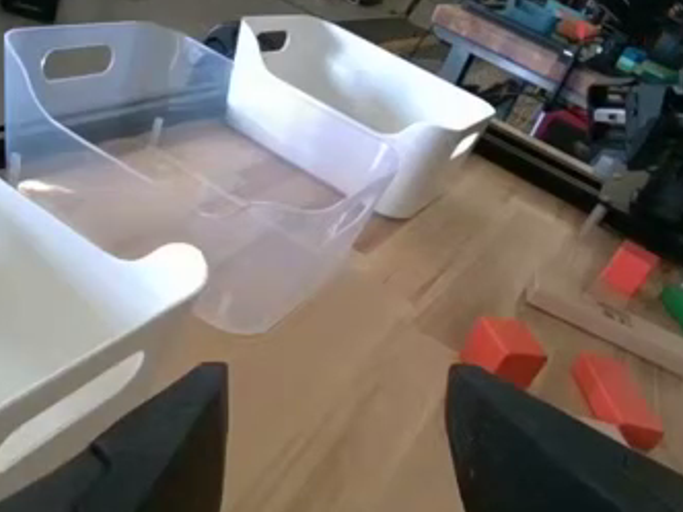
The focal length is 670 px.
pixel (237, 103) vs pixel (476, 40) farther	pixel (476, 40)
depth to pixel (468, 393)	10 centimeters
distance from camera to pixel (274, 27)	56 centimeters
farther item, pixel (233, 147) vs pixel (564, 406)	pixel (233, 147)
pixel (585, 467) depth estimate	7 centimeters
